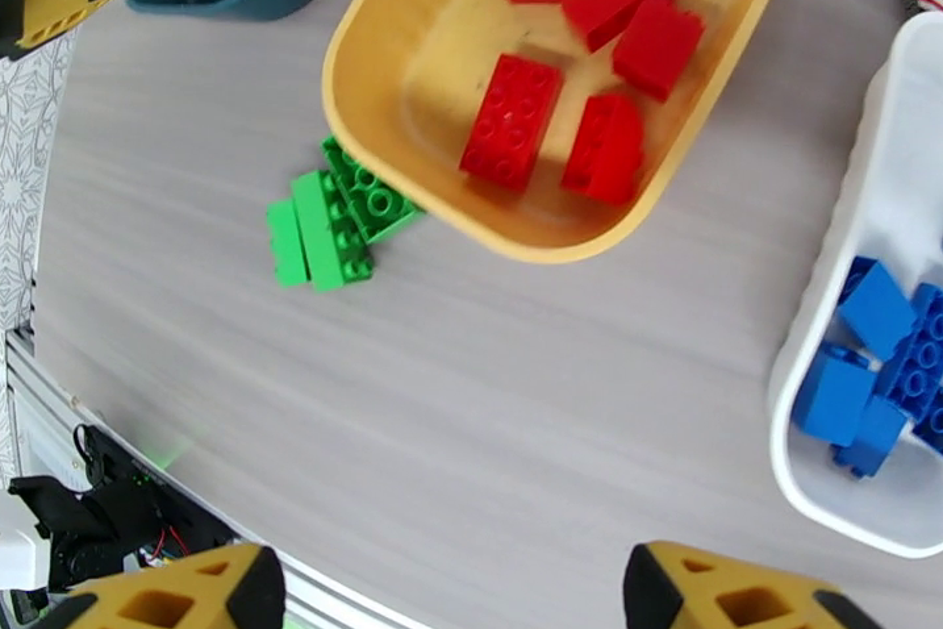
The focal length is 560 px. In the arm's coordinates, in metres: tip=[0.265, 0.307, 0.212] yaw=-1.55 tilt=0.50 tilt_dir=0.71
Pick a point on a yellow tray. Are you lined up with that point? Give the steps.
Yellow tray: at (375, 121)
Spot straight below the gripper: (598, 363)
Gap right in the image ≈ -0.106 m
Gap up in the image ≈ 0.123 m
Image right, in the arm's axes = (cos(yaw), sin(yaw)) = (cos(-1.55), sin(-1.55)) = (0.021, -1.000)
Image up, in the arm's axes = (-sin(yaw), cos(yaw)) = (1.000, 0.021)
Move = gap right · image right + gap up · image up = -0.106 · (0.021, -1.000) + 0.123 · (1.000, 0.021) = (0.121, 0.109) m
Target = tip + move = (0.265, 0.307) + (0.121, 0.109) = (0.386, 0.416) m
Length of the move = √(0.121² + 0.109²) = 0.163 m
Lined up (within 0.02 m)? 0.163 ≥ 0.02, so no
